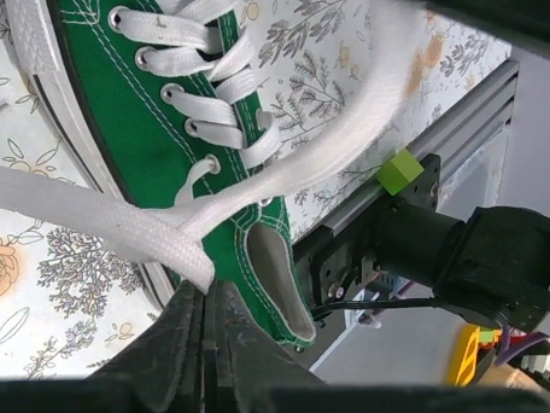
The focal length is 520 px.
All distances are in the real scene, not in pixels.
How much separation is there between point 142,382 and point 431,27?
1.473ft

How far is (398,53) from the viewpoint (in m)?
0.116

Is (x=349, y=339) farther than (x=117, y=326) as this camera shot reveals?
Yes

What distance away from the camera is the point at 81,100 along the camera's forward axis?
7.63 inches

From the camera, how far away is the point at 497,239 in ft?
1.287

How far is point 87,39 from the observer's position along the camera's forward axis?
0.183 m

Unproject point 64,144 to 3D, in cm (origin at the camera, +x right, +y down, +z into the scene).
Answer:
(-9.3, -2.7, 22.0)

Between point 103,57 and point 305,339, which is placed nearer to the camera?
point 103,57

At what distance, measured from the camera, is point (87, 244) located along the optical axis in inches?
9.61

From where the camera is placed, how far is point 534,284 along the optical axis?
372 mm

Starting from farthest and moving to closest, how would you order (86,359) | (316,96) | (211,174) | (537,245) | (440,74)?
1. (440,74)
2. (537,245)
3. (316,96)
4. (86,359)
5. (211,174)

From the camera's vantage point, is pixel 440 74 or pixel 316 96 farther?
pixel 440 74

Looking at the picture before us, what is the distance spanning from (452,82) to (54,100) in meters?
0.427

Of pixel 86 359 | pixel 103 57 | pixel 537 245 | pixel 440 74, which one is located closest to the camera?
pixel 103 57

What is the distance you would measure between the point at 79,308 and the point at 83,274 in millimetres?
18

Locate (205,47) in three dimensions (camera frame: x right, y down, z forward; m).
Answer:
(-0.027, -0.061, 0.199)

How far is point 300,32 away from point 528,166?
0.500 m

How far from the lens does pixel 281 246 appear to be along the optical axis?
0.261 metres

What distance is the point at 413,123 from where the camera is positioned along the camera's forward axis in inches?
19.12

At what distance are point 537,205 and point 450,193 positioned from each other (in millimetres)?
205

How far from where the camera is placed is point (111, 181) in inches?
8.56

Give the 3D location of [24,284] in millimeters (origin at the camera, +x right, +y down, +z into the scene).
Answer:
(-114, 35, 223)

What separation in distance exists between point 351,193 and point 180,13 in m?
0.281
